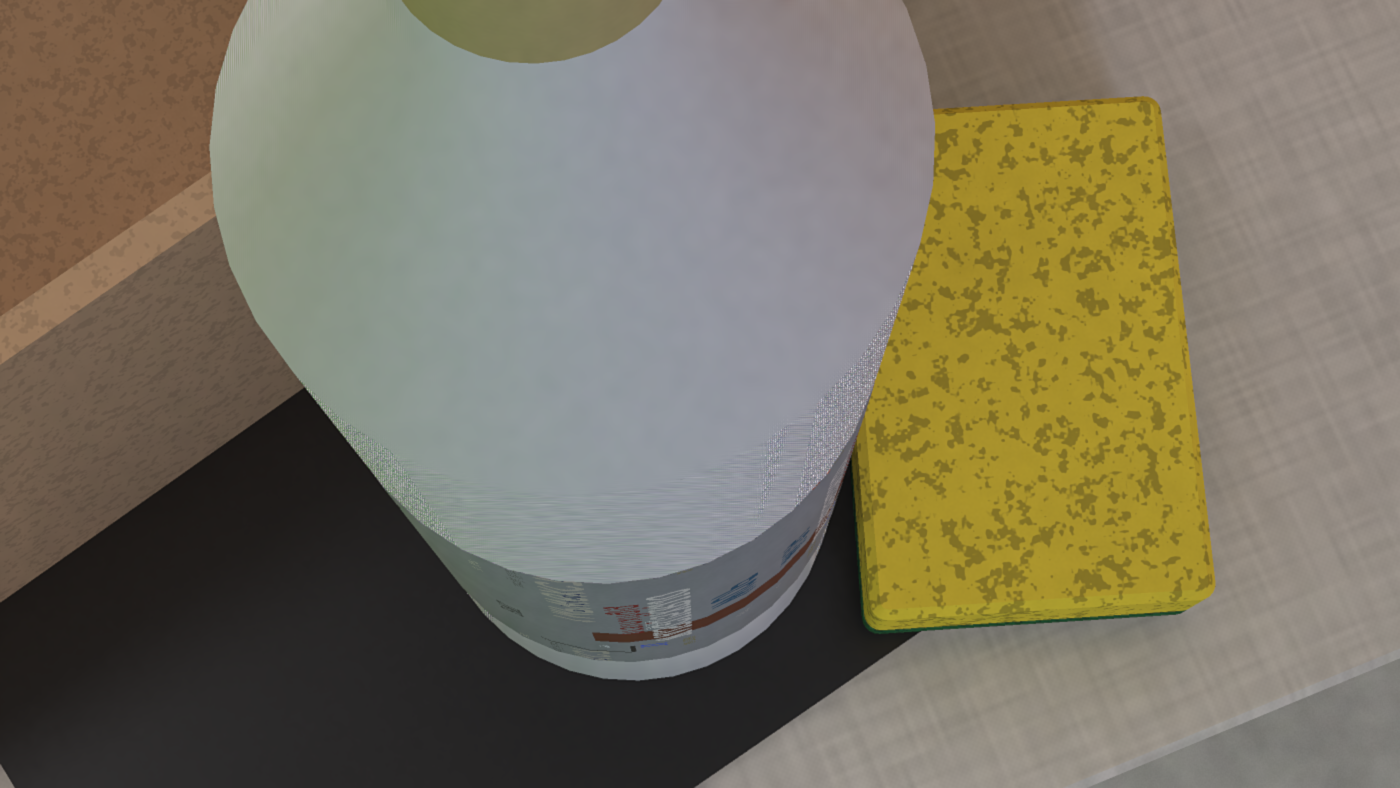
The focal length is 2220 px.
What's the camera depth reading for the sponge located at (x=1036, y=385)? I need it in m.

0.473 m.

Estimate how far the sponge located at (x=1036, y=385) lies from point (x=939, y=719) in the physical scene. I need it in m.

0.077 m.

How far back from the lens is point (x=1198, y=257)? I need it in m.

0.510 m.

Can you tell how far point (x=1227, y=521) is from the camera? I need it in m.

0.497 m.

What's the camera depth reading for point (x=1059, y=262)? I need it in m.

0.478 m.

